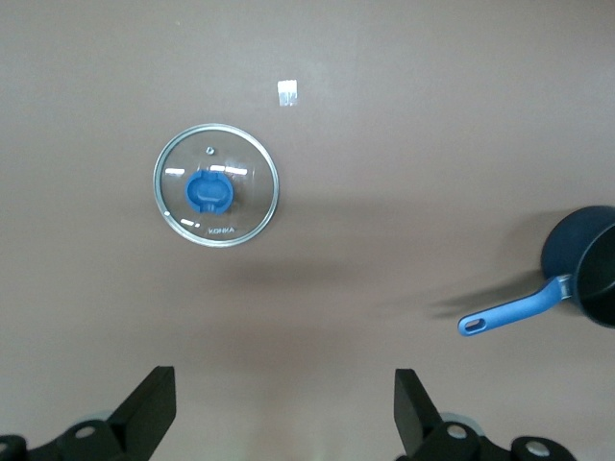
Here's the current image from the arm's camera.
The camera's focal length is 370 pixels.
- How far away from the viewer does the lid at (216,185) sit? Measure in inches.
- 18.6 inches
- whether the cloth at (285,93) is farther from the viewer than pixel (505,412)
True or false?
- false
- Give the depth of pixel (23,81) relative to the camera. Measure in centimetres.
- 47.7 centimetres
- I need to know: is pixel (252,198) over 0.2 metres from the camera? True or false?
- true
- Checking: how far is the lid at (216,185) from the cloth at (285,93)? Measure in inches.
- 6.1 inches
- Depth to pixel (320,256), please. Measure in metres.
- 0.559 metres
